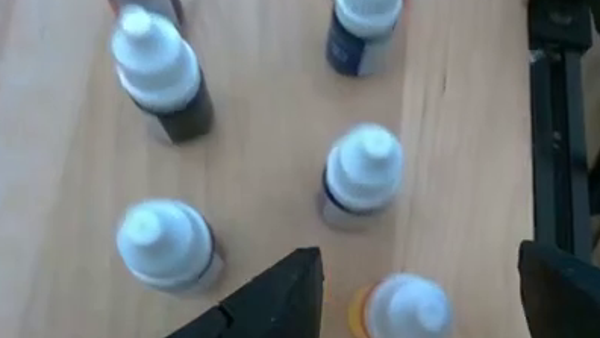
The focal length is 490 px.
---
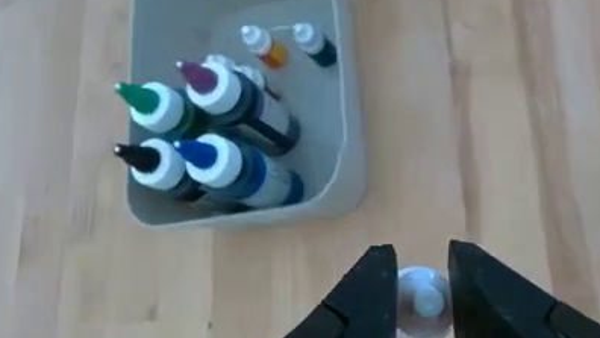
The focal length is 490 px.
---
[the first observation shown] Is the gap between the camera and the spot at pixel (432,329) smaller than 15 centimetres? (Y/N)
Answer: Y.
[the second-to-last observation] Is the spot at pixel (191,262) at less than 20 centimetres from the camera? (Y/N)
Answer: Y.
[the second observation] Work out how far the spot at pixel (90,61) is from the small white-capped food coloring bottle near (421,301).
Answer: approx 44.9 centimetres
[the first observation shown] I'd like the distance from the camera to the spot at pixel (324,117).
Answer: Approximately 15.0 centimetres.
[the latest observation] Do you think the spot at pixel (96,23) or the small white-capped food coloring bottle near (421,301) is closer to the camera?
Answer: I'd say the small white-capped food coloring bottle near (421,301).
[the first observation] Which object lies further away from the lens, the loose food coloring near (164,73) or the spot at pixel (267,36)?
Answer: The spot at pixel (267,36) is further.
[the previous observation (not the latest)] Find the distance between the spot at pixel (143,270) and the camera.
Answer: The camera is 9.7 centimetres from the spot at pixel (143,270).
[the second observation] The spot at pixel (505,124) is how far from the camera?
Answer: Roughly 30.8 centimetres.
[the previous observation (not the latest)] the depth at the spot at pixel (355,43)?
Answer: Around 13.6 centimetres.
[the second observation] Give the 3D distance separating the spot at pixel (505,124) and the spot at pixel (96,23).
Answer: Best guess: 37.7 centimetres.
